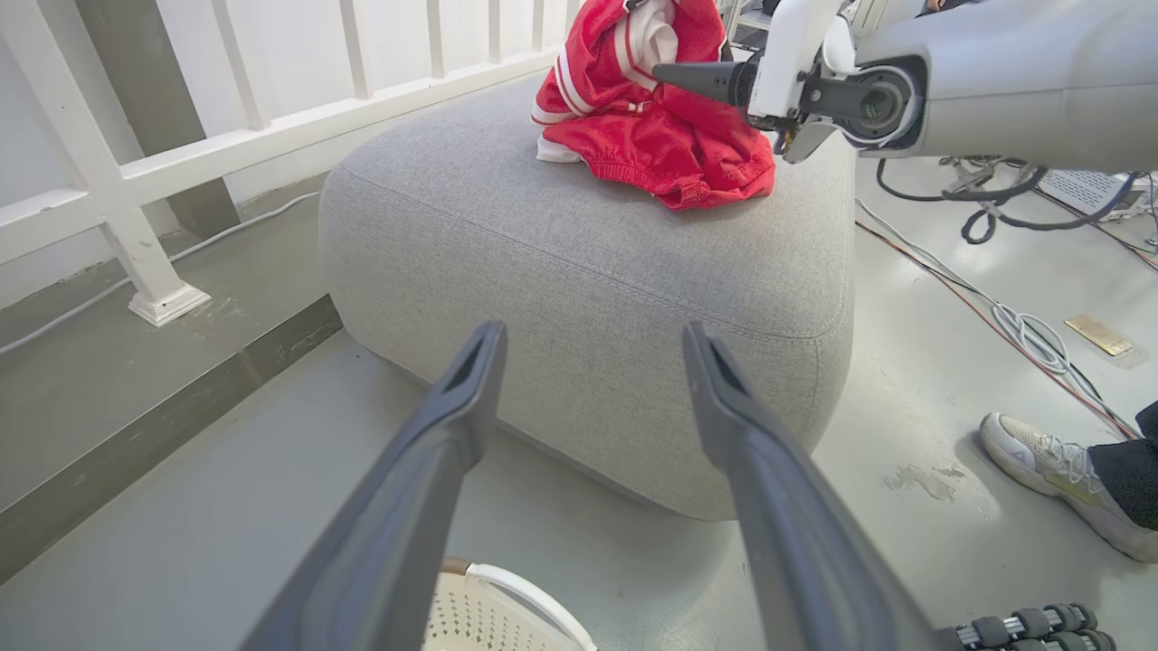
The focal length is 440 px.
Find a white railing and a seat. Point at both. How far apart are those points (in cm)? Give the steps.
White railing: at (117, 181), depth ≈ 46.7 cm
Seat: at (587, 253), depth ≈ 35.8 cm
Difference across the image ≈ 53.0 cm
Depth difference = 46.7 - 35.8 = 10.9 cm
Distance = sqrt(difference across the image^2 + depth difference^2) = sqrt(53.0^2 + 10.9^2) = 54.1 cm
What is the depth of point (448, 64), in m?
0.94
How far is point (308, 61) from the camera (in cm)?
82.3
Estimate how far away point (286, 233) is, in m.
0.73
